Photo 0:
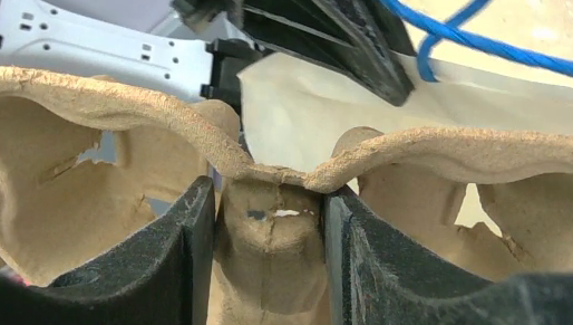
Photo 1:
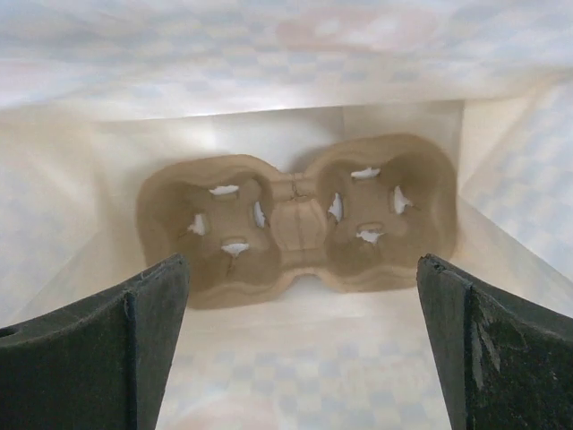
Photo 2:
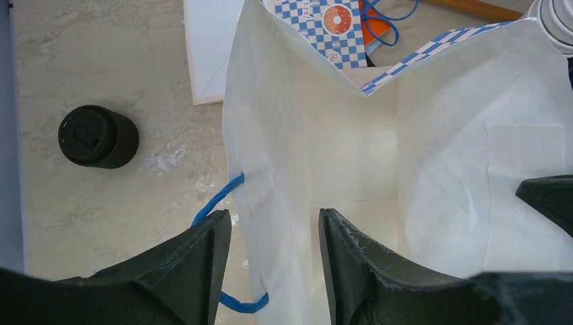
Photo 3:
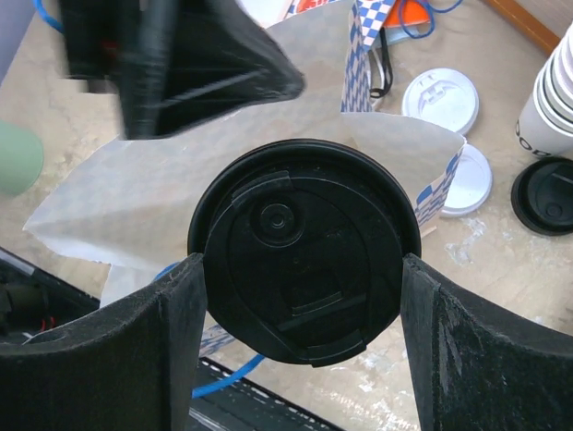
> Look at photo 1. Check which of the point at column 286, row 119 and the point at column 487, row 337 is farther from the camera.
The point at column 286, row 119
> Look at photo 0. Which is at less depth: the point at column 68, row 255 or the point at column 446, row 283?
The point at column 446, row 283
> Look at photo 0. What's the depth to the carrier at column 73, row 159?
7.1 inches
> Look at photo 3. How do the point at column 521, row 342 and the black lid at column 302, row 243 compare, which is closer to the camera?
The point at column 521, row 342
